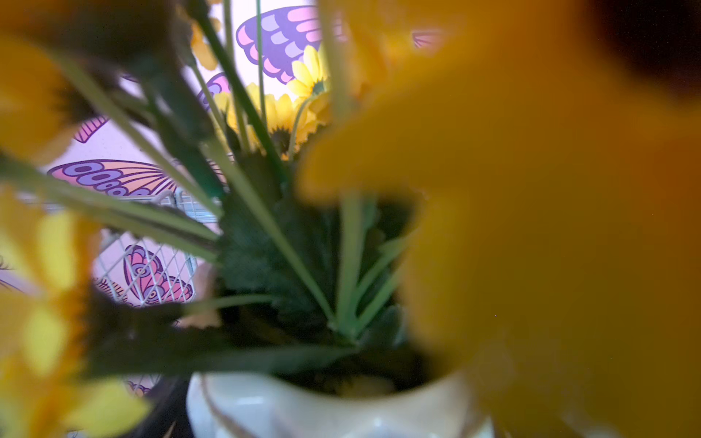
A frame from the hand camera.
- In this photo, does the point at <466, 414> lie less than 1 inch from the point the shot was taken from? (Y/N)
= N
- In this photo, does the point at <468, 387> lie less than 1 inch from the point the shot was taken from? (Y/N)
= N
- In this photo, does the point at <491, 419> lie less than 1 inch from the point the shot was taken from? (Y/N)
= N
- In this photo, does the point at <269, 379> lie less than 5 inches from the point the shot was taken from? (Y/N)
= Y
